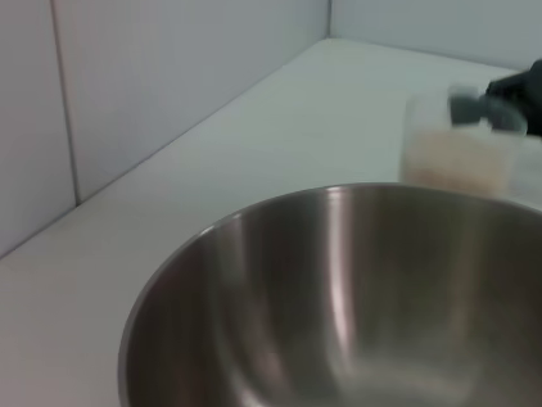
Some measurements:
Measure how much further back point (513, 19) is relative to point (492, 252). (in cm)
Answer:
34.8 cm
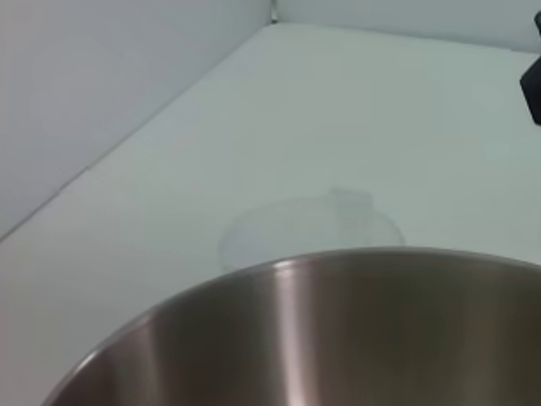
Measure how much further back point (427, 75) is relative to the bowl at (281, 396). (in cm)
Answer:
34.4 cm
